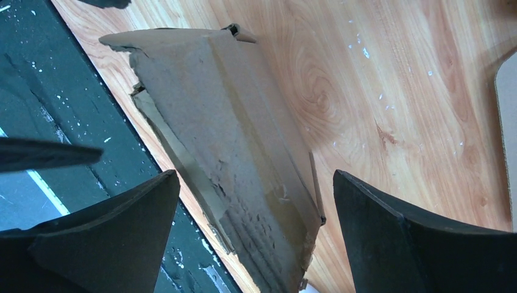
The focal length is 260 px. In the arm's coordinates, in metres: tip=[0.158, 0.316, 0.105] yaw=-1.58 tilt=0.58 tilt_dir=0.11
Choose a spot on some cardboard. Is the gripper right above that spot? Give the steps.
Cardboard: pixel (501, 88)
Spot straight below the gripper: (245, 176)
Gap right in the picture ≈ 0.173 m
Gap up in the picture ≈ 0.043 m
Picture right, in the arm's axes = (cos(yaw), sin(yaw)) = (cos(-1.58), sin(-1.58)) = (-0.009, -1.000)
Picture up, in the arm's axes = (-sin(yaw), cos(yaw)) = (1.000, -0.009)
Move = gap right * picture right + gap up * picture up = 0.173 * (-0.009, -1.000) + 0.043 * (1.000, -0.009) = (0.041, -0.173) m
New position = tip + move = (0.158, 0.316) + (0.041, -0.173) = (0.199, 0.143) m
Distance to move = sqrt(0.041^2 + (-0.173)^2) = 0.178 m
Lined up (within 0.02 m)? 0.178 >= 0.02, so no
